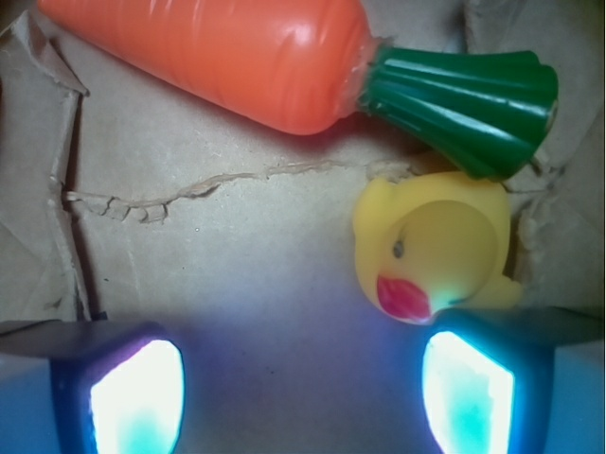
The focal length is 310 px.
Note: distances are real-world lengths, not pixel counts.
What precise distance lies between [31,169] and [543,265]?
0.137 meters

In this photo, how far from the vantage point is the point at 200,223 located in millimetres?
80

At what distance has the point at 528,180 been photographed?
0.222 feet

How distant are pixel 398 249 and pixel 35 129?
104 mm

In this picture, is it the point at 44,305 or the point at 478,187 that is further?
the point at 44,305

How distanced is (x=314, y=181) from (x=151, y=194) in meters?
0.043

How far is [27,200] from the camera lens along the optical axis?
85 mm

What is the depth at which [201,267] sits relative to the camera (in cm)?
8.0

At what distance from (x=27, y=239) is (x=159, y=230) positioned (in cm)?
4.2

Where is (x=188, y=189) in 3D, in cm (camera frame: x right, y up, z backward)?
(-2.6, 1.1, -8.0)

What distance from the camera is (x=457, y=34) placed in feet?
0.229

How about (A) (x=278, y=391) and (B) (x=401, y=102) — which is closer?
(B) (x=401, y=102)

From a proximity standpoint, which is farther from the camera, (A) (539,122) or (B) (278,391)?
(B) (278,391)

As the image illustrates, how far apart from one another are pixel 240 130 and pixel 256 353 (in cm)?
5.7

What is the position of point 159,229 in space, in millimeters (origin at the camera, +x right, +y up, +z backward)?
(-34, 1, -81)

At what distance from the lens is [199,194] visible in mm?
80

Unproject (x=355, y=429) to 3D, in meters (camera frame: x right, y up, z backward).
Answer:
(0.017, -0.050, -0.077)

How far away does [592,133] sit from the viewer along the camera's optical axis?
65 millimetres

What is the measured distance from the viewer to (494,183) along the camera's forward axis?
2.41 inches

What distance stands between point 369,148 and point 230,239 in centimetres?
4.1

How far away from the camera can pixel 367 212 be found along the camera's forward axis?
6.9 centimetres
